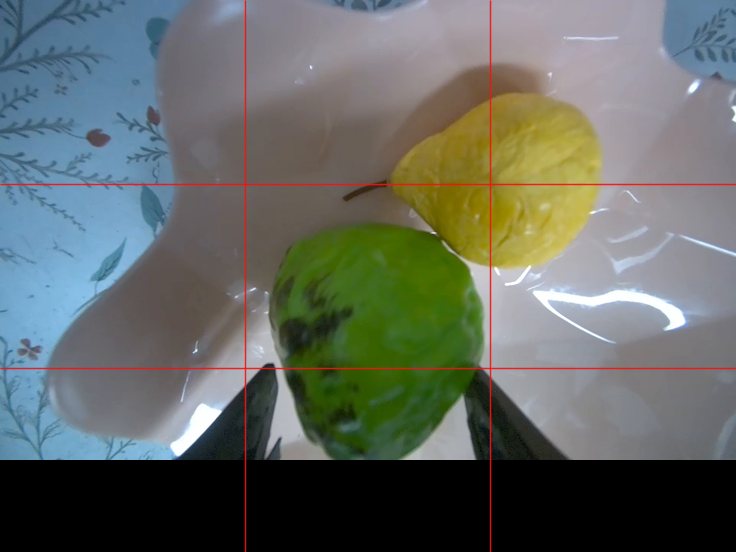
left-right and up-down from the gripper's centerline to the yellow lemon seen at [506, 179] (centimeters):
4.4 to the right, then 6.5 up
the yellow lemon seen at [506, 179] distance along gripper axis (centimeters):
1.7
